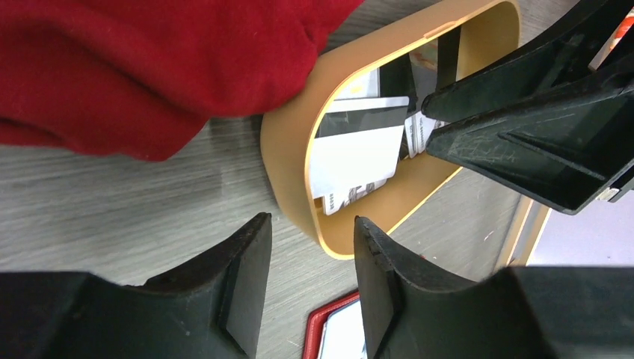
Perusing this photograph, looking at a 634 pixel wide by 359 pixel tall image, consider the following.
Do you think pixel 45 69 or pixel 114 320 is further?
pixel 45 69

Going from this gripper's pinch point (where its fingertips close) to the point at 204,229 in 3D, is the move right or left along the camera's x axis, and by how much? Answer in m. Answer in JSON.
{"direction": "left", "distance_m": 0.053}

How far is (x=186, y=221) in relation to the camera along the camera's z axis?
151 mm

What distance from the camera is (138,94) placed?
0.097 metres

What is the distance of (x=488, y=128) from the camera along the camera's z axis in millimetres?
157

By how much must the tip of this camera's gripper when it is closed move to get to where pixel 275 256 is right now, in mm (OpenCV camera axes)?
(-23, 28, 50)

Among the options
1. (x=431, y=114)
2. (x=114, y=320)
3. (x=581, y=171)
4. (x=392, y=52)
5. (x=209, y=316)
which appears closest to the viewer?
(x=114, y=320)

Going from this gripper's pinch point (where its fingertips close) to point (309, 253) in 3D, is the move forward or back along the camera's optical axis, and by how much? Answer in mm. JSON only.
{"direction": "forward", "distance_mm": 71}

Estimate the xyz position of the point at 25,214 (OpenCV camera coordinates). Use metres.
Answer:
(-0.100, 0.011, 0.110)

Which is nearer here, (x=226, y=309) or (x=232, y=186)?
(x=226, y=309)

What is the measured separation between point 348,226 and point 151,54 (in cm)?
13.2

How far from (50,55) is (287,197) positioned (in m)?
0.098

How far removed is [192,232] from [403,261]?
0.107m

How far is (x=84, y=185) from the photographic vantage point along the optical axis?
0.118 meters

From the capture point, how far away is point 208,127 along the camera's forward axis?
141mm

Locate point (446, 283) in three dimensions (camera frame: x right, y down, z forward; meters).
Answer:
(0.027, 0.021, 0.068)

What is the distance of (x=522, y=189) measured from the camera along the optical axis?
0.168 meters

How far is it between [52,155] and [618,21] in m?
0.257

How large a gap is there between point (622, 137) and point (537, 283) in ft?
0.523

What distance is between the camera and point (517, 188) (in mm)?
168

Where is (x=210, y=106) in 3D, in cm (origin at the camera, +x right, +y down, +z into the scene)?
(-3.6, -2.6, 11.0)

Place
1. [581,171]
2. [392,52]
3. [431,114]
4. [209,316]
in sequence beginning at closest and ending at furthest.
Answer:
[209,316]
[392,52]
[581,171]
[431,114]

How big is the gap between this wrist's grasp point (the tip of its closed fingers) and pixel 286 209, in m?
0.019

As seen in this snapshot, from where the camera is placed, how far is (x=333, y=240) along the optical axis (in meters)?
0.172

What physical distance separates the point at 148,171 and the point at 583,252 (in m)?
0.841

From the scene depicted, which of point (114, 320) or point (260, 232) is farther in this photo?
point (260, 232)

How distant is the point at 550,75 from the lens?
0.590 feet
